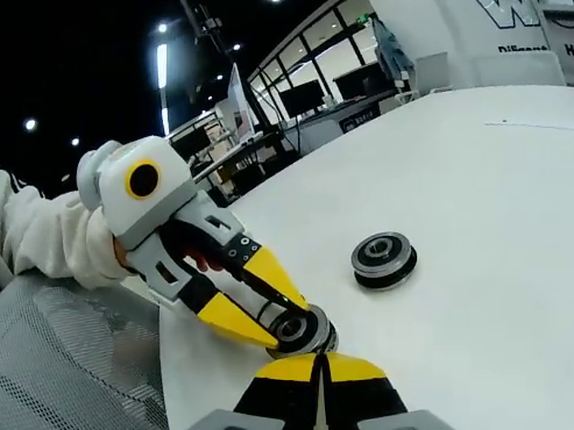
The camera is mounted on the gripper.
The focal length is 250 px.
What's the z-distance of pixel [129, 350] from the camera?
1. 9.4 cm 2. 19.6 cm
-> 2
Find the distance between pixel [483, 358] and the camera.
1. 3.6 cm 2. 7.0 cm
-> 2
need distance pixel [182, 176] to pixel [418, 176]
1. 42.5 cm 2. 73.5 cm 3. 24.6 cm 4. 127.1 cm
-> 3
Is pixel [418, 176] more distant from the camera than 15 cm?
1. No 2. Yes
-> 2
